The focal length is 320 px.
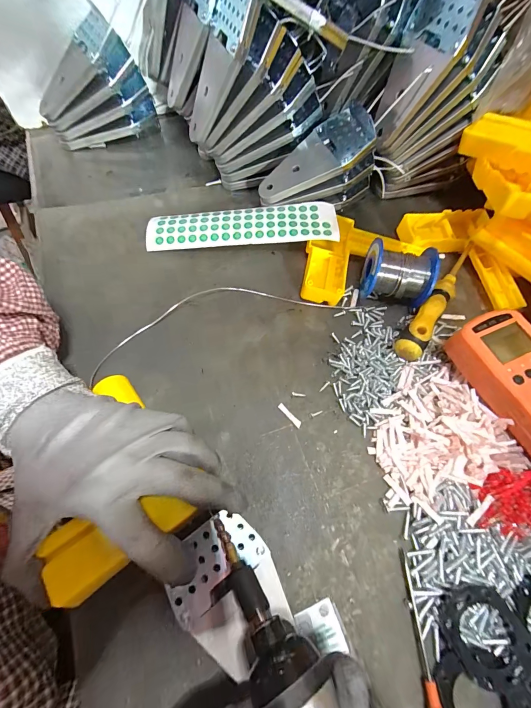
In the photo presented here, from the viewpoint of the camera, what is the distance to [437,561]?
0.250 metres

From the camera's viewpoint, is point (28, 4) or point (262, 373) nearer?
point (262, 373)

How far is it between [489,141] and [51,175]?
0.541m

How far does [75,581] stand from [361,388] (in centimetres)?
26.3

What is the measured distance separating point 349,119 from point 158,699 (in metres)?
0.558

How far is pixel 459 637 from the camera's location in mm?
227

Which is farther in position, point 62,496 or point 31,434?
point 31,434

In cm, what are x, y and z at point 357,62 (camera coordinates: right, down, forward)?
(9.8, -31.0, 34.1)

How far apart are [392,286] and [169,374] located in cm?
24.8

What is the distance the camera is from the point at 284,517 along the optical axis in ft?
0.867

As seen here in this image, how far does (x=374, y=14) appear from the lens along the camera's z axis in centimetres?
31.1

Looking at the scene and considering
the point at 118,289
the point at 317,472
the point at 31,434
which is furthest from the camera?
the point at 118,289

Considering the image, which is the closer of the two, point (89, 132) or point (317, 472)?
point (317, 472)

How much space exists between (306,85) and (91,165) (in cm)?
31.9

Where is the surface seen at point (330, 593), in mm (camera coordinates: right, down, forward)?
(49, 181, 243)

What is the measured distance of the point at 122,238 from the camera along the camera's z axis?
382 millimetres

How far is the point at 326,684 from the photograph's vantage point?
15.9 cm

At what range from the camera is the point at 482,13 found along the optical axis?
29.0cm

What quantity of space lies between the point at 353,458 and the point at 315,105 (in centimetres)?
39.6

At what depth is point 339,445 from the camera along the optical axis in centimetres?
29.3

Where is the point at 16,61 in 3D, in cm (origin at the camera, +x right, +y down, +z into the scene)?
(-31.1, -36.6, 40.1)

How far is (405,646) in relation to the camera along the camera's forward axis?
230 millimetres

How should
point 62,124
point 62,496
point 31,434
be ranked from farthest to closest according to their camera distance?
point 62,124 > point 31,434 > point 62,496
